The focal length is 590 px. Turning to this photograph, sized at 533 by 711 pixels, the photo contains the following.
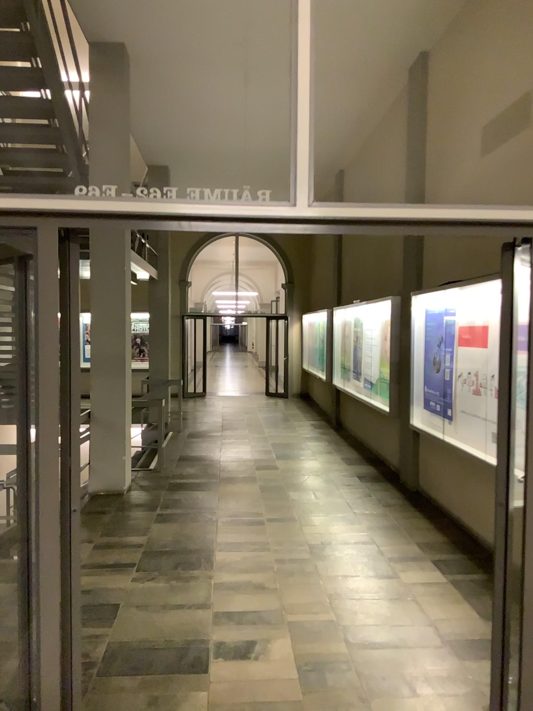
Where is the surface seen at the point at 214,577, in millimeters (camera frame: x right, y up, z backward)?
(-362, -1612, -4125)

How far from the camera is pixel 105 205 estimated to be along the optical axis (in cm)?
194

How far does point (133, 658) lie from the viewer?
311 cm

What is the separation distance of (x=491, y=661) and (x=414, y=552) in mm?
2276

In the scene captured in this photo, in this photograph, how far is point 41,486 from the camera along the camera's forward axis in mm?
2004

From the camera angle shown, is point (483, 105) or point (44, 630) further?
point (483, 105)

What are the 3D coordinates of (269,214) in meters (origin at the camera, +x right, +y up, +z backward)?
(0.01, 0.46, -2.00)

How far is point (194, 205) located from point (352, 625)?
108 inches

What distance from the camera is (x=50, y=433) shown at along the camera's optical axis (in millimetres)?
2064

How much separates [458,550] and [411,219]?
353cm

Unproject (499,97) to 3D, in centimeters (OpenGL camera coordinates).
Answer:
(183, 195, -459)

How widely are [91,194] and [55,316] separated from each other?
0.45 m

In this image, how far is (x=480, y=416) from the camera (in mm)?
4688

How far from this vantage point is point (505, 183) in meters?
4.56

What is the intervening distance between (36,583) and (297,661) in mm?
1700

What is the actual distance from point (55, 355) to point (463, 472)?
386cm

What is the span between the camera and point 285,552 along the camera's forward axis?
15.0ft

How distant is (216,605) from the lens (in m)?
3.72

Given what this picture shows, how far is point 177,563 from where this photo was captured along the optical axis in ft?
14.3
